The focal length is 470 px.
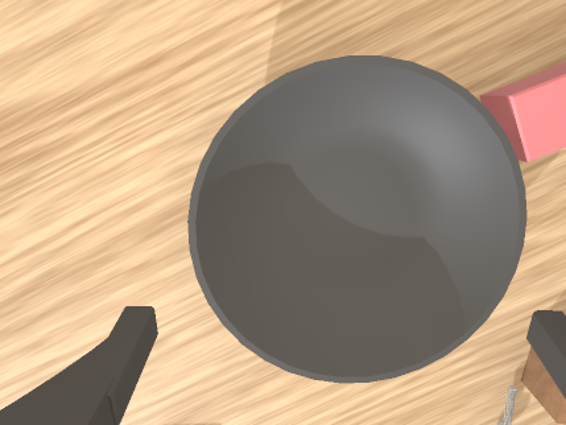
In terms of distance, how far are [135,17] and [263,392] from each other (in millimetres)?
181

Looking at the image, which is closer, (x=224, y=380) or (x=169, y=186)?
(x=169, y=186)

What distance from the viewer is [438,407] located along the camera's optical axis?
9.33 inches

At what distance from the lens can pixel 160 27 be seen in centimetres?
19.2

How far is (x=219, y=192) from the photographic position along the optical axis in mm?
188

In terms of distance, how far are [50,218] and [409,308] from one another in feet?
0.54

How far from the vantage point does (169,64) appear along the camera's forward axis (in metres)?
0.20

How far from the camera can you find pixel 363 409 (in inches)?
9.34

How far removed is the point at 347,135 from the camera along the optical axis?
0.20 meters

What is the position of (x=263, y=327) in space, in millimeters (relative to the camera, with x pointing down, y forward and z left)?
(49, 201, 8)

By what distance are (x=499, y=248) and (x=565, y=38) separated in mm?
94

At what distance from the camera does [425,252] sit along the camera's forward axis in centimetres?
21.1

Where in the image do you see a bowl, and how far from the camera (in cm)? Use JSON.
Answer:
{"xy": [356, 219], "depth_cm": 20.8}

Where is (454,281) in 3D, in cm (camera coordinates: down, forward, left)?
(3.1, 20.3, -7.6)

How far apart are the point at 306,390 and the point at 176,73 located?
0.16 metres

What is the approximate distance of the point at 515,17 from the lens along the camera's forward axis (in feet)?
0.63
